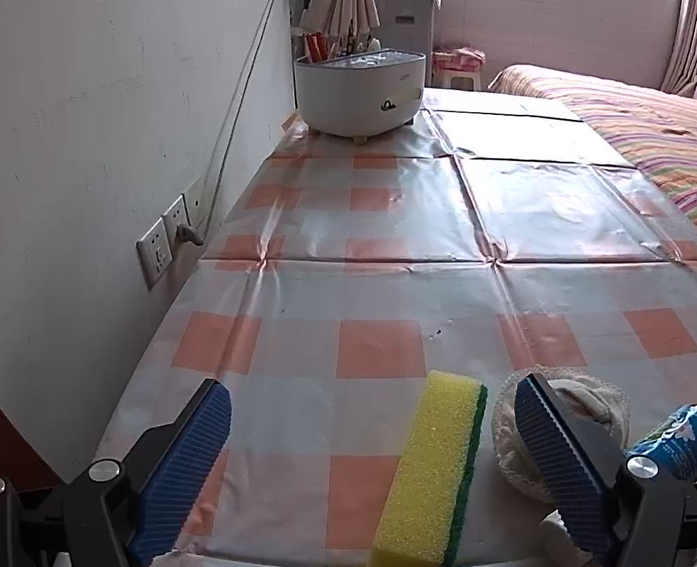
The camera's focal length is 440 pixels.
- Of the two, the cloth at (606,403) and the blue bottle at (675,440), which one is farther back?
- the cloth
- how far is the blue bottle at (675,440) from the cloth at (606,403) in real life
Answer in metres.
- roughly 0.045 metres
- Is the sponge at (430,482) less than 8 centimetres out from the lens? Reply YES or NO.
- NO
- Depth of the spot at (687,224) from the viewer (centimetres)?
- roughly 41.8 centimetres
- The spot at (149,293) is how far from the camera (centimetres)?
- roughly 66.2 centimetres
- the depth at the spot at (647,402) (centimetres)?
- roughly 23.2 centimetres
